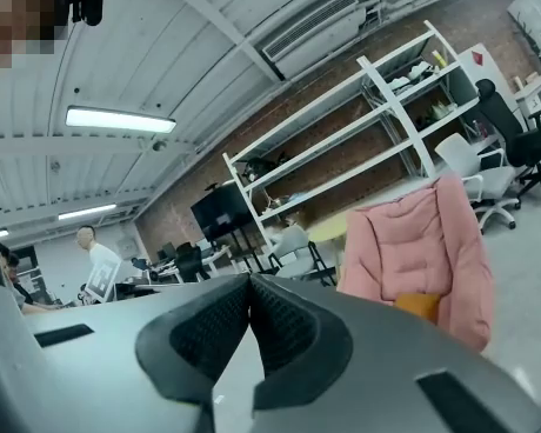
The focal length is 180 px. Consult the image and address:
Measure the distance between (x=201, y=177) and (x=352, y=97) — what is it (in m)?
3.005

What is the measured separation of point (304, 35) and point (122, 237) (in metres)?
6.676

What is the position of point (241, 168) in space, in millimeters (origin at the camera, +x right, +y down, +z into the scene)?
(-480, -797, 2882)

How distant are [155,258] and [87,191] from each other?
297.7cm

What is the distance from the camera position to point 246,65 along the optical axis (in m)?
1.855

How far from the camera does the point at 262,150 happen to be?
8.062ft

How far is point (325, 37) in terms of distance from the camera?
1.500 metres

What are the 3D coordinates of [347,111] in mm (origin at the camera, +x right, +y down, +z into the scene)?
(1088, -1396, 2096)

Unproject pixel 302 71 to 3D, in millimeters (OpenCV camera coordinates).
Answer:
(511, -2025, 2022)

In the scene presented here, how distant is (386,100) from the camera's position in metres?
1.620

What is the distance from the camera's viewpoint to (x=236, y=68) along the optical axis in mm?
1845

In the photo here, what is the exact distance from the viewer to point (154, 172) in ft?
11.512

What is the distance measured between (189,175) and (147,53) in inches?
104.47

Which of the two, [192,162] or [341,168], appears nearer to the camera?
[341,168]

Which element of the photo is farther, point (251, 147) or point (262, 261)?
point (262, 261)

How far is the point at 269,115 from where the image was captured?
252.6cm

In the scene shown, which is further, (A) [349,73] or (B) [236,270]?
(B) [236,270]

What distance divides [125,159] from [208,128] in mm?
1651

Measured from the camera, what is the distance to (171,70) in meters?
1.359

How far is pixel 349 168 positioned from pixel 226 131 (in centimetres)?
206.8

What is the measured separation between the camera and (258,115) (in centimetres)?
260.4
